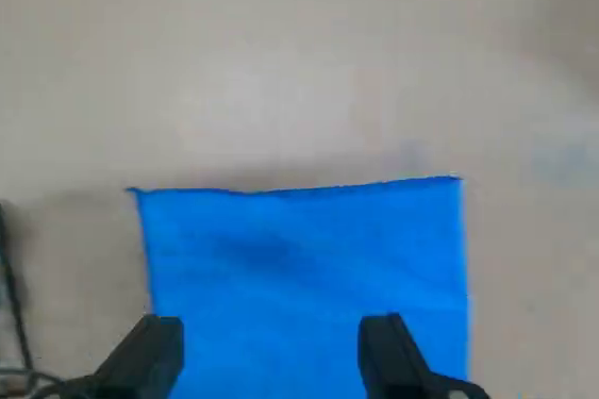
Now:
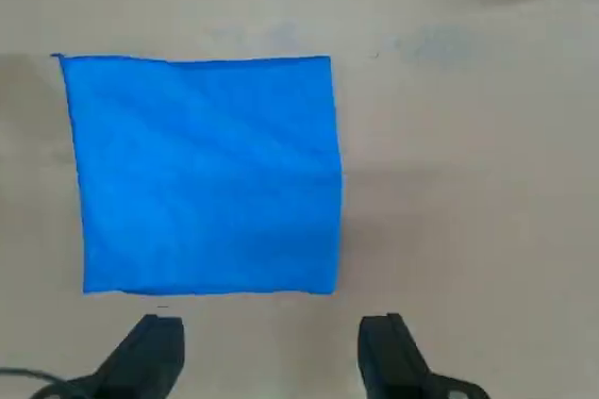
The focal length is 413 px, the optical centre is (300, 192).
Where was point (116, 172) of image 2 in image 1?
[202, 325]
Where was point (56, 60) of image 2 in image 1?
[131, 195]
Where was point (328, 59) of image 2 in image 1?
[457, 179]
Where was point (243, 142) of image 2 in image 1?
[358, 280]
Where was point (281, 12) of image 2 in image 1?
[401, 130]
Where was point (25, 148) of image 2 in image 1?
[85, 302]
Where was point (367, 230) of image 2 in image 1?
[497, 367]
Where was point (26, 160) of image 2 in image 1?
[86, 316]
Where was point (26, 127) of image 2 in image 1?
[88, 276]
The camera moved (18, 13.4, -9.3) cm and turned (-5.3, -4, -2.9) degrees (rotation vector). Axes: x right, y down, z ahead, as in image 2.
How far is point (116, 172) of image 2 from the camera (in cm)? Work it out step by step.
Match in image 1: (202, 325)
Lens distortion: small
With the camera's turn undone = (202, 325) rotated by (5.3, 4, 2.9) degrees = (229, 278)
Parallax in x = 229 − 116 = 113 px
Pixels from centre = 229 − 300 = -71 px
Depth = (focal length × move right − pixels from centre × move ahead) ÷ parallax = (413 × 18 − (-71) × (-9.3)) ÷ 113 = (7434 − 660.3) ÷ 113 = 6773.7 ÷ 113 = 59.9 cm
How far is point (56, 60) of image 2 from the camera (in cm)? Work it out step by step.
Match in image 1: (131, 195)
Lens distortion: small
With the camera's turn undone = (131, 195) rotated by (5.3, 4, 2.9) degrees = (164, 149)
Parallax in x = 164 − 56 = 108 px
Pixels from centre = 164 − 300 = -136 px
Depth = (focal length × move right − pixels from centre × move ahead) ÷ parallax = (413 × 18 − (-136) × (-9.3)) ÷ 108 = (7434 − 1264.8) ÷ 108 = 6169.2 ÷ 108 = 57.1 cm
